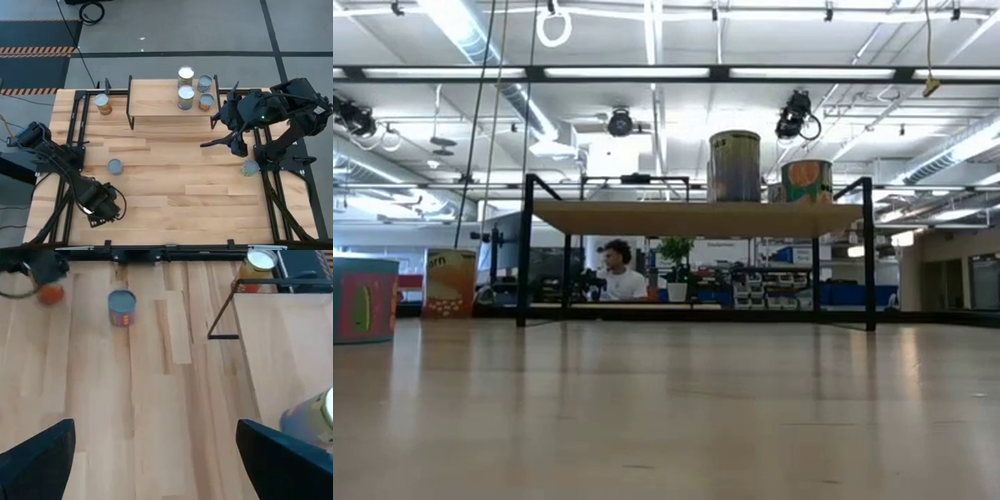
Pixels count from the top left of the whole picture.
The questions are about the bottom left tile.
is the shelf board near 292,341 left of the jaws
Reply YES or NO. NO
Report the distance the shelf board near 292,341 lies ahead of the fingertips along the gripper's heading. 0.348 metres from the fingertips.
